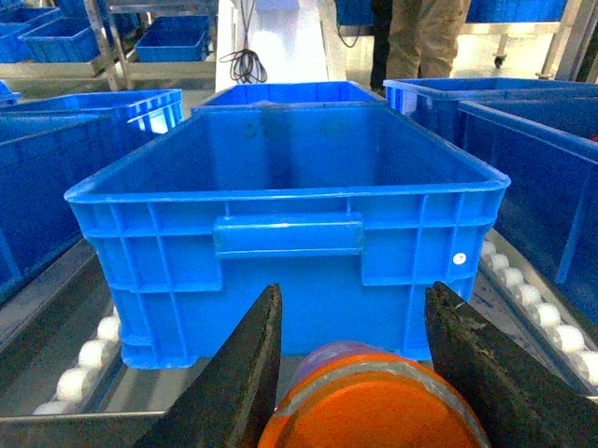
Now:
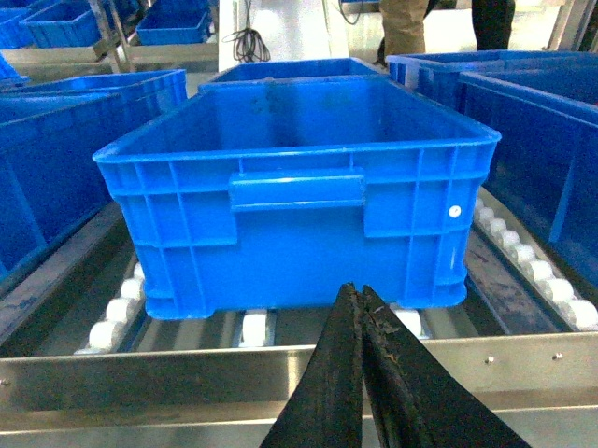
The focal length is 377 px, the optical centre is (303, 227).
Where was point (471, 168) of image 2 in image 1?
[478, 215]
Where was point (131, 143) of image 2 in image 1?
[110, 176]
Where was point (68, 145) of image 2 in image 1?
[51, 169]
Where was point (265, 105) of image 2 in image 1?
[260, 130]
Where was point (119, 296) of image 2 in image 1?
[94, 337]
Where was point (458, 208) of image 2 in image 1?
[463, 255]
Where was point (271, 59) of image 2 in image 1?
[268, 80]
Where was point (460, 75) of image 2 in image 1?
[459, 103]
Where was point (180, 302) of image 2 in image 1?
[159, 351]
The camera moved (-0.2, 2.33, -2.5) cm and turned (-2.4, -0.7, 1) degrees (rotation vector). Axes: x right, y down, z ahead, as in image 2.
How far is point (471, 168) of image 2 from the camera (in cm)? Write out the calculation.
Match in image 1: (478, 215)
Lens distortion: small
Without the rotation = (478, 215) rotated by (2.4, 0.7, -1) degrees = (484, 196)
Disparity in y = 196 - 168 = 28 px
Pixels from centre = 196 - 227 = -31 px
Depth = (focal length * move down - pixels from centre * move ahead) / disparity = (377 * 2.33 - (-31) * (-2.5)) / 28 = (878.41 - 77.5) / 28 = 800.91 / 28 = 28.6 cm
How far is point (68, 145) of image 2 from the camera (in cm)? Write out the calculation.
Match in image 1: (51, 169)
Lens distortion: small
Without the rotation = (51, 169) rotated by (2.4, 0.7, -1) degrees = (55, 158)
Disparity in x = 55 - 68 = -13 px
Pixels from centre = 55 - 303 = -248 px
Depth = (focal length * move right - pixels from centre * move ahead) / disparity = (377 * (-0.2) - (-248) * (-2.5)) / (-13) = (-75.4 - 620) / (-13) = -695.4 / (-13) = 53.5 cm
